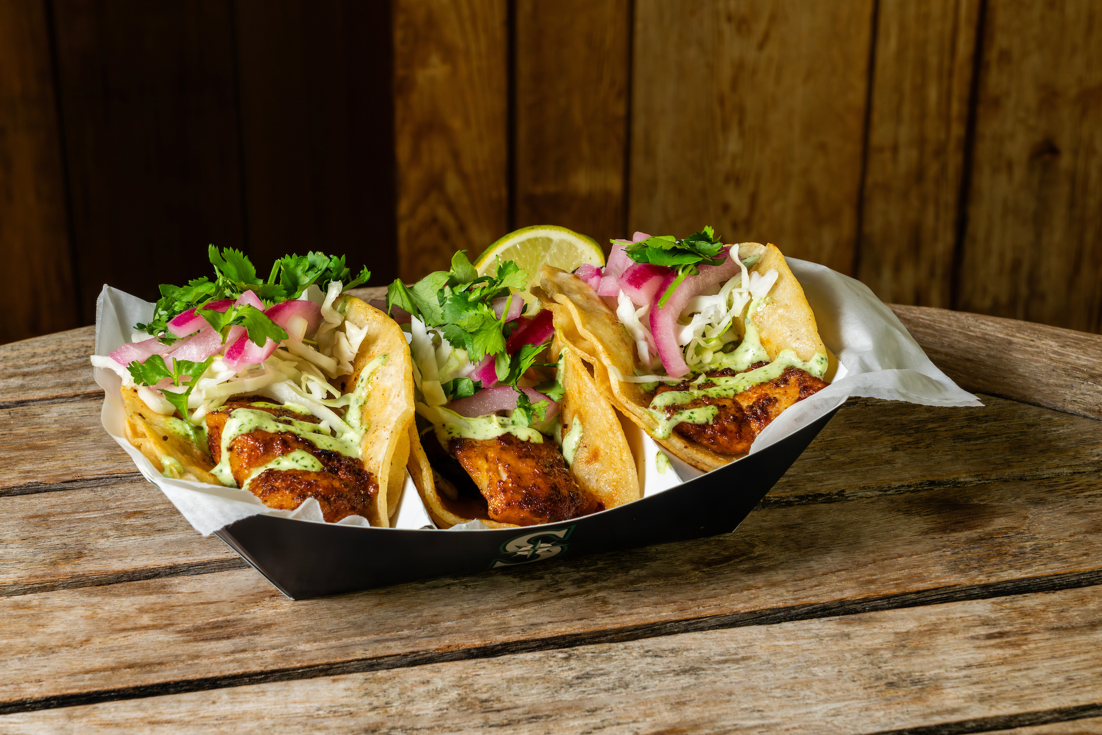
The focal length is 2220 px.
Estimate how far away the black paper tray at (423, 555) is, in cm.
71.9
